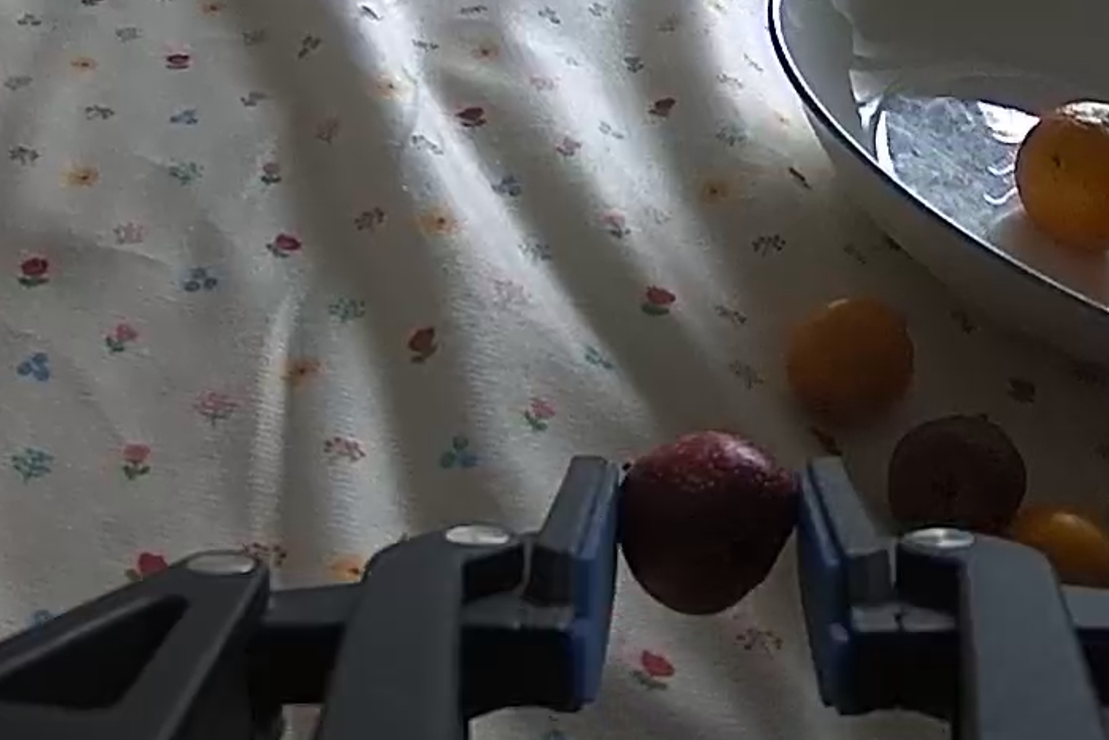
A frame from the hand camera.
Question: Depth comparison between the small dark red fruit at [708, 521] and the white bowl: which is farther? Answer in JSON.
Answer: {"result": "white bowl"}

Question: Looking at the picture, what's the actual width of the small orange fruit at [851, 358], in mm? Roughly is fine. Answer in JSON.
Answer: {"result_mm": 27}

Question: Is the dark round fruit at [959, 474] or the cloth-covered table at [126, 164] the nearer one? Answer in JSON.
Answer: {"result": "dark round fruit"}

